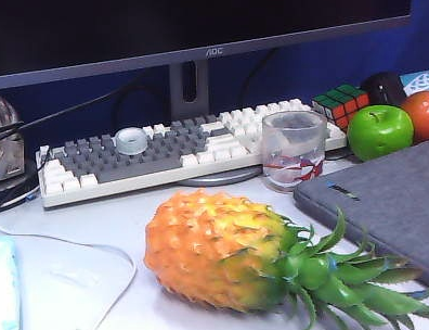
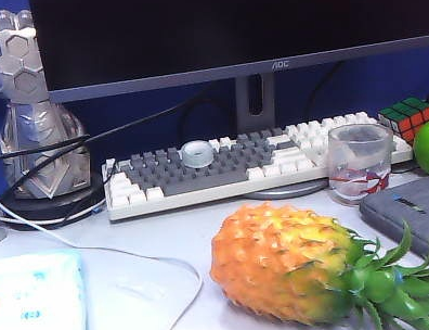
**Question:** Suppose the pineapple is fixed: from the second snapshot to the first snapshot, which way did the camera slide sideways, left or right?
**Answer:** right

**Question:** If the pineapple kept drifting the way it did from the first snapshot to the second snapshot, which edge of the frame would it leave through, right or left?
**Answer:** right

